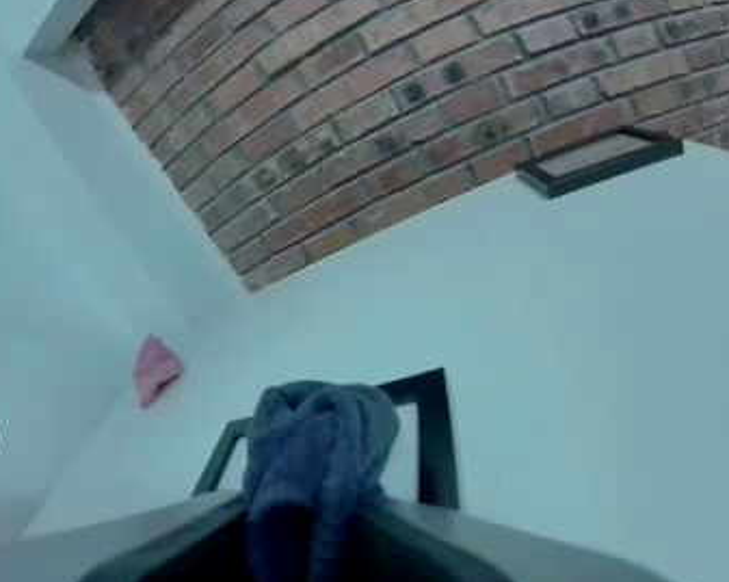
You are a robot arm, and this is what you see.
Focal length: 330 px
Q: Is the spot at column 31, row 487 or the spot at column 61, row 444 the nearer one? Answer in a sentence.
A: The spot at column 31, row 487 sits closer.
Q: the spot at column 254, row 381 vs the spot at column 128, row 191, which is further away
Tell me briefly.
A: Looks like the spot at column 128, row 191.
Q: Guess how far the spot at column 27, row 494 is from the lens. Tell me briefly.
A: 0.254 m from the camera.
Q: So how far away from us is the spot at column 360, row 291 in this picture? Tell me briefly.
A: Estimated at 0.319 m.
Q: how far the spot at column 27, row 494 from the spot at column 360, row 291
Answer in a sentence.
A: They're about 0.552 m apart.
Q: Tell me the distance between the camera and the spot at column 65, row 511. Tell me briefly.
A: 0.199 m from the camera.
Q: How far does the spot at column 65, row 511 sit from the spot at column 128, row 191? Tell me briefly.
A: Roughly 0.559 m.
